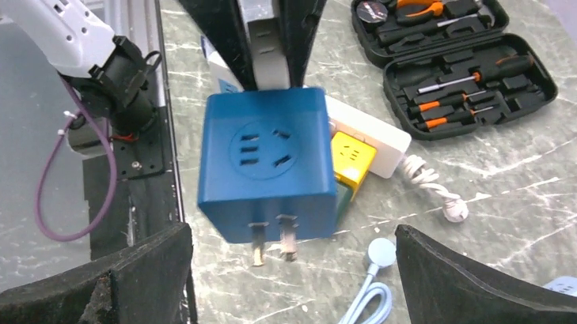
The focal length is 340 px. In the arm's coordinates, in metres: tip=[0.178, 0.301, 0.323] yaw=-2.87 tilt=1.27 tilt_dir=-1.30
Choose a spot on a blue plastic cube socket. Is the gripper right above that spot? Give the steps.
Blue plastic cube socket: at (267, 179)
Where the gripper would land: (292, 236)
Gap right in the picture: about -0.010 m
Gap up in the picture: about 0.018 m
Picture right, in the arm's axes = (cos(yaw), sin(yaw)) = (cos(-2.87), sin(-2.87)) = (-0.963, -0.268)
Picture up, in the arm's axes = (-sin(yaw), cos(yaw)) = (0.268, -0.963)
Move = gap right * picture right + gap up * picture up = -0.010 * (-0.963, -0.268) + 0.018 * (0.268, -0.963) = (0.014, -0.015) m
Goal = tip + move = (0.178, 0.301) + (0.014, -0.015) = (0.192, 0.286) m
Distance to move = sqrt(0.014^2 + (-0.015)^2) = 0.021 m
Lined up (within 0.02 m)? 0.021 >= 0.02, so no
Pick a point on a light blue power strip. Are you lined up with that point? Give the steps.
Light blue power strip: at (572, 286)
Where the gripper would land: (292, 236)
Gap right in the picture: about 0.332 m
Gap up in the picture: about 0.011 m (measured parallel to the ground, though from here the point appears below the landing spot)
Picture right, in the arm's axes = (cos(yaw), sin(yaw)) = (cos(-2.87), sin(-2.87)) = (-0.963, -0.268)
Picture up, in the arm's axes = (-sin(yaw), cos(yaw)) = (0.268, -0.963)
Move = gap right * picture right + gap up * picture up = 0.332 * (-0.963, -0.268) + 0.011 * (0.268, -0.963) = (-0.317, -0.100) m
Goal = tip + move = (0.178, 0.301) + (-0.317, -0.100) = (-0.139, 0.201) m
Distance to move = sqrt((-0.317)^2 + (-0.100)^2) = 0.332 m
Lined up (within 0.02 m)? 0.332 >= 0.02, so no
